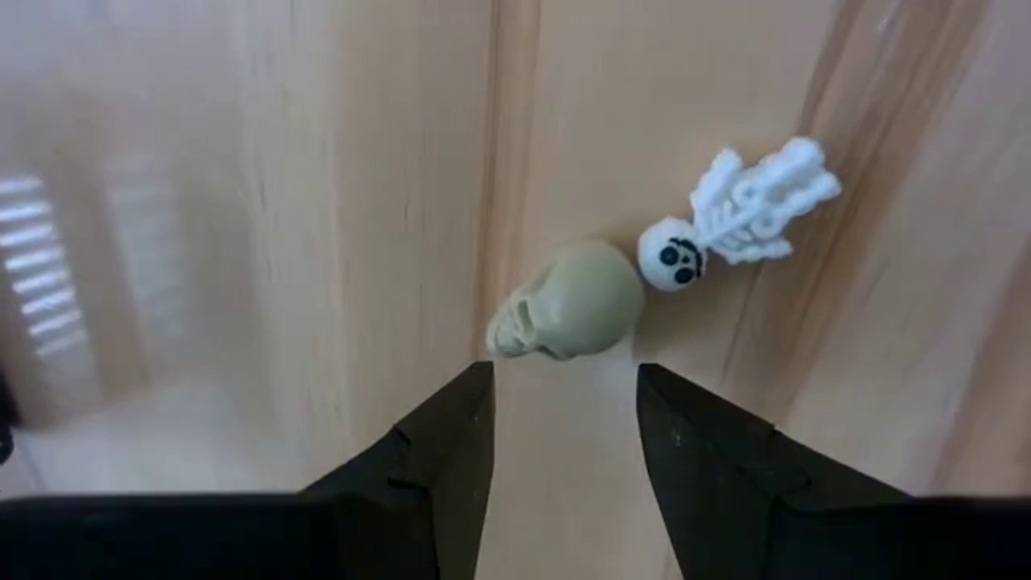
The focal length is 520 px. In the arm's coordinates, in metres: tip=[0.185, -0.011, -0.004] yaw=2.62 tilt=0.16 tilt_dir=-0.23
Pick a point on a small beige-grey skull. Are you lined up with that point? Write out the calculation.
Small beige-grey skull: pixel (567, 314)
Where the gripper would land: (571, 359)
Error right in the image ≈ 0.000 m
Error up in the image ≈ 0.020 m
Image right, in the arm's axes = (cos(yaw), sin(yaw)) = (cos(2.62), sin(2.62)) = (-0.867, 0.498)
Image up, in the arm's axes = (-sin(yaw), cos(yaw)) = (-0.498, -0.867)
Move = error right × image right + error up × image up = 0.000 × (-0.867, 0.498) + 0.020 × (-0.498, -0.867) = (-0.010, -0.017) m
Target = tip + move = (0.185, -0.011) + (-0.010, -0.017) = (0.175, -0.028) m
Distance to move = √((-0.010)² + (-0.017)²) = 0.01972 m
Lined up (within 0.02 m)? 0.01972 < 0.02, so yes
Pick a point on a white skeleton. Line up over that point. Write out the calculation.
White skeleton: pixel (746, 198)
Where the gripper would land: (571, 359)
Error right in the image ≈ 0.030 m
Error up in the image ≈ 0.040 m
Image right, in the arm's axes = (cos(yaw), sin(yaw)) = (cos(2.62), sin(2.62)) = (-0.867, 0.498)
Image up, in the arm's axes = (-sin(yaw), cos(yaw)) = (-0.498, -0.867)
Move = error right × image right + error up × image up = 0.030 × (-0.867, 0.498) + 0.040 × (-0.498, -0.867) = (-0.046, -0.020) m
Target = tip + move = (0.185, -0.011) + (-0.046, -0.020) = (0.139, -0.031) m
Distance to move = √((-0.046)² + (-0.020)²) = 0.050 m
Lined up before the move (within 0.02 m)? 0.050 ≥ 0.02, so no
